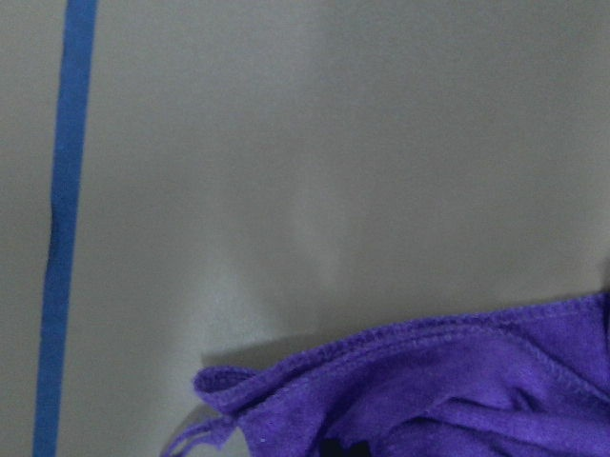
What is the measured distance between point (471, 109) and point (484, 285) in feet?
0.20

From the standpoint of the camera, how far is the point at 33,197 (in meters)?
0.16

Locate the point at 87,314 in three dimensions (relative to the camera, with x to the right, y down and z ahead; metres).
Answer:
(-0.084, 0.034, 0.168)

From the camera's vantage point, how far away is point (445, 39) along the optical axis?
140mm

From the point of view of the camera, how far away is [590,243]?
155mm

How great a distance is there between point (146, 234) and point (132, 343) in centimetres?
4.5

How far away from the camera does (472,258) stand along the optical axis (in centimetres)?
15.8

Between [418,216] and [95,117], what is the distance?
116 mm

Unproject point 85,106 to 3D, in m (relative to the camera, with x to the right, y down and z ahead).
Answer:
(-0.074, -0.041, 0.148)

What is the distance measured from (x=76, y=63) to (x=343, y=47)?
0.09 meters

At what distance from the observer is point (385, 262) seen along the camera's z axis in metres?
0.16

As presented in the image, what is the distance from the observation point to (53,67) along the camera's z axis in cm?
14.5

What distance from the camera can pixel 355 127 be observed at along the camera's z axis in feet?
0.48

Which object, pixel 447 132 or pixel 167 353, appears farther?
pixel 167 353

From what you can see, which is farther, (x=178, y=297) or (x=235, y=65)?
(x=178, y=297)

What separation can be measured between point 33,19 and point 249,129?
77 millimetres

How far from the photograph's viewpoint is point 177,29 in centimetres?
14.1

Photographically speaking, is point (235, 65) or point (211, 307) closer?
point (235, 65)

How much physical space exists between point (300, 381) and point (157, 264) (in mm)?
67

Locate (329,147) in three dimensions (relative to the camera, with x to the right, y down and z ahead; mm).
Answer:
(8, -27, 149)

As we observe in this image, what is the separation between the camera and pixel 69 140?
0.496ft
